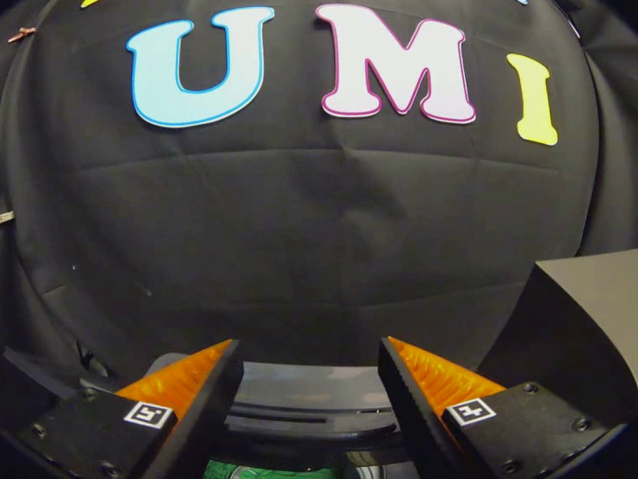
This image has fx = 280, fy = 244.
How much farther the point at (421, 343) is than the point at (449, 58) from the camera: 28.1 centimeters.
The camera is separated from the point at (436, 382) by 9.7 centimeters.
The segment joining the point at (449, 58) and the point at (421, 343) has a length of 84.1 centimeters.
Between the point at (458, 260) and the point at (320, 155), the one that lies farther from the camera is the point at (458, 260).
